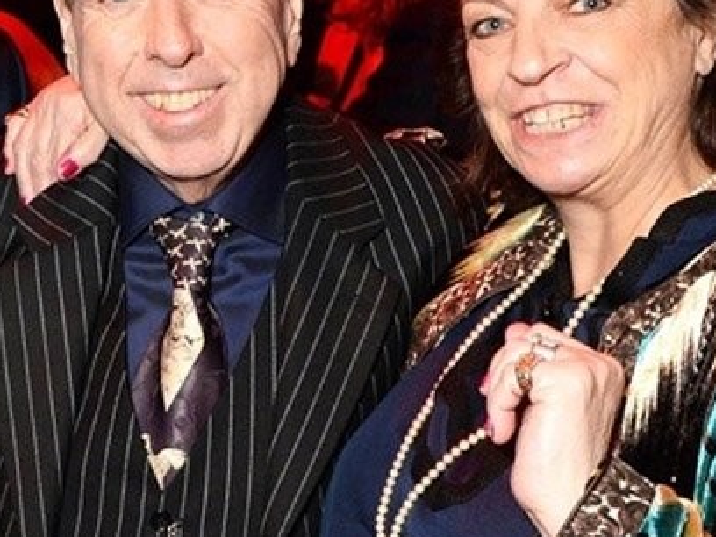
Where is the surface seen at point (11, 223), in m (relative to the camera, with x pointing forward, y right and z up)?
(2.15, -0.45, 0.06)

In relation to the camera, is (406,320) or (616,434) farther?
(406,320)

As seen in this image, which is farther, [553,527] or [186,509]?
[186,509]

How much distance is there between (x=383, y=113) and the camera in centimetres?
452

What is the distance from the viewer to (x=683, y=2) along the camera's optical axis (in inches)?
74.1

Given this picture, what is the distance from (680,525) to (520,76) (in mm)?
528

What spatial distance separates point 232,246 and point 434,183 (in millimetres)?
291

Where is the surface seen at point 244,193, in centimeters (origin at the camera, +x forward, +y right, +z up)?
(220, -15, 10)

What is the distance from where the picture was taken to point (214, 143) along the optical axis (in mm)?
2093

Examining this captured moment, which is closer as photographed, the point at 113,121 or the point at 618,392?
the point at 618,392

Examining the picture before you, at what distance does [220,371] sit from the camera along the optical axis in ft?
6.88

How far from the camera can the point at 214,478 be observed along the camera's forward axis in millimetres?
2041

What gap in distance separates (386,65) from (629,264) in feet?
9.17

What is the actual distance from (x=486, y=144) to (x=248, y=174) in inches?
12.2

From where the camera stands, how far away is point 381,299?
7.00 ft

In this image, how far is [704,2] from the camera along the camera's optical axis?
6.20ft

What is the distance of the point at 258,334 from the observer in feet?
6.95

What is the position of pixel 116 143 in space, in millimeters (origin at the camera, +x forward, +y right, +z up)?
(2186, -315, 164)

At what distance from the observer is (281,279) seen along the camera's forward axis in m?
2.15

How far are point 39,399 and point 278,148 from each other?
479mm

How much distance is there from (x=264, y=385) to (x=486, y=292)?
0.30 m
